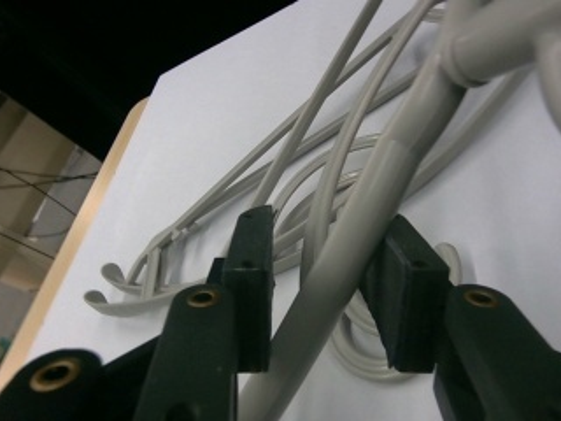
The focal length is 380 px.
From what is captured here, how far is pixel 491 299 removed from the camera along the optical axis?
0.069m

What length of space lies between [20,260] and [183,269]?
159.8 centimetres

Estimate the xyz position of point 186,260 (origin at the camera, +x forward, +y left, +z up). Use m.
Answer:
(0.323, 0.079, -0.042)

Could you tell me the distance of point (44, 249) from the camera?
1600 millimetres

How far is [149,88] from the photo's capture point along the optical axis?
1.348m

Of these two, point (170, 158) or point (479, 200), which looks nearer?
point (479, 200)

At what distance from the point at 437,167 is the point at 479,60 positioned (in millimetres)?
169

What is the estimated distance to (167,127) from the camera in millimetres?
489

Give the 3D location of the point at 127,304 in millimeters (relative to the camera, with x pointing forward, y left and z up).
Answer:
(301, 121, -74)

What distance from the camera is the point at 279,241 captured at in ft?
0.844

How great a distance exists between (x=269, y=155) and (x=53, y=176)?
164.1cm

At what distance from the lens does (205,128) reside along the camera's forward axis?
1.412 feet

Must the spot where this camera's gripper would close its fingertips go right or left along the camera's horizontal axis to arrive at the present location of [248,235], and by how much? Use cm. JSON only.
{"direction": "left", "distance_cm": 2.0}

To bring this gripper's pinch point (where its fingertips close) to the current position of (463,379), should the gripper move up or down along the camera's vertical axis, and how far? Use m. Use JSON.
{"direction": "down", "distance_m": 0.023}

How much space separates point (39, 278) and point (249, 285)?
2.023m

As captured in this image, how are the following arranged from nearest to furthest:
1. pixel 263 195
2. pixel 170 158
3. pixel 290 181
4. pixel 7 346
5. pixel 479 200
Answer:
pixel 479 200, pixel 263 195, pixel 290 181, pixel 170 158, pixel 7 346

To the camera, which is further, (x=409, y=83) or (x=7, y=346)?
(x=7, y=346)

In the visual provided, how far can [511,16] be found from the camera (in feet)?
0.208

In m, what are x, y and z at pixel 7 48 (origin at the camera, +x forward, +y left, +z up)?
(1.179, 0.840, 0.500)

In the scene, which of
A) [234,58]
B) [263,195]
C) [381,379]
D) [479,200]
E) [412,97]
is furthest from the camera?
[234,58]

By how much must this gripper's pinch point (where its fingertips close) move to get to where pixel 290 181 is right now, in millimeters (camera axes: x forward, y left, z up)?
(168, 5, 29)

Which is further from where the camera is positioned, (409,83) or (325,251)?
(409,83)

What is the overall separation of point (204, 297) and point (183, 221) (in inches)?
10.03

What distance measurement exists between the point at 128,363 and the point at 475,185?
208 millimetres

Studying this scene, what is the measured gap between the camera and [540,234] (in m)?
0.183

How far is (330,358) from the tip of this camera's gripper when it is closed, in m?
0.121

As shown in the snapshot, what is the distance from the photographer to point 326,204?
12.7 centimetres
